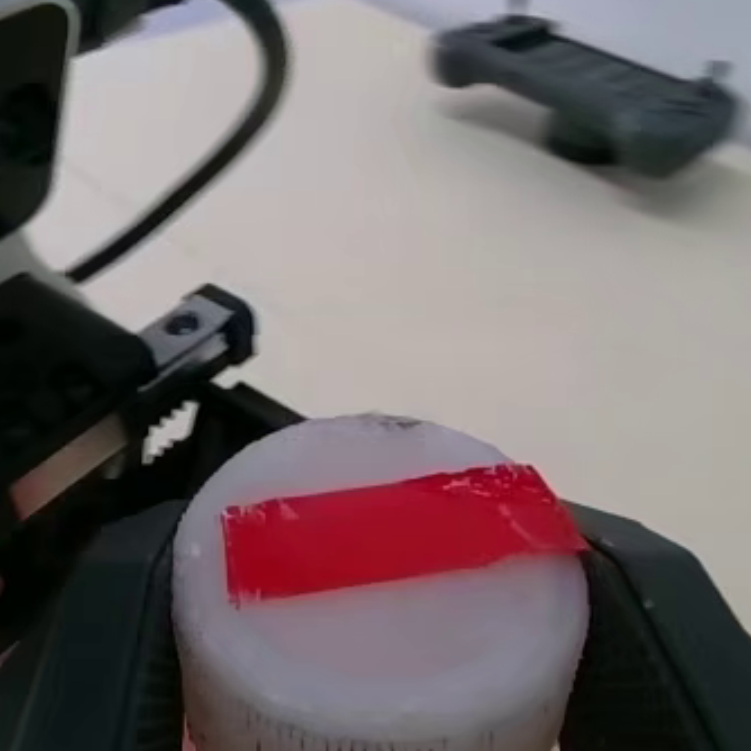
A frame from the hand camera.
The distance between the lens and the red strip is 7.9 cm.
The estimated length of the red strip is 3.1 cm.
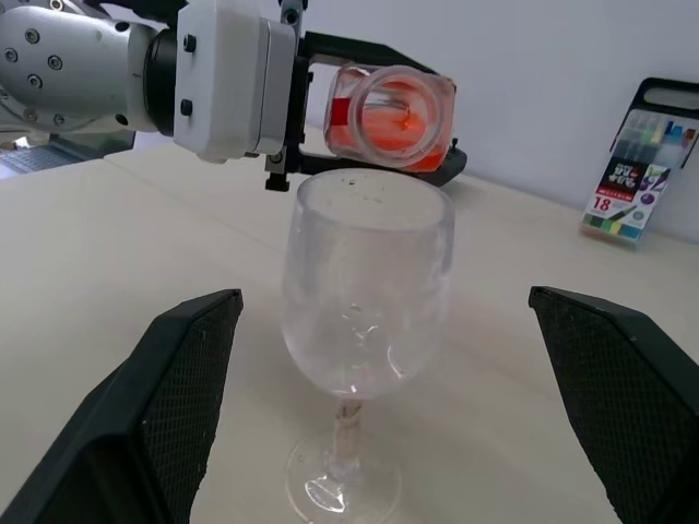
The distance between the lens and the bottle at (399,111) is 18.1 cm.
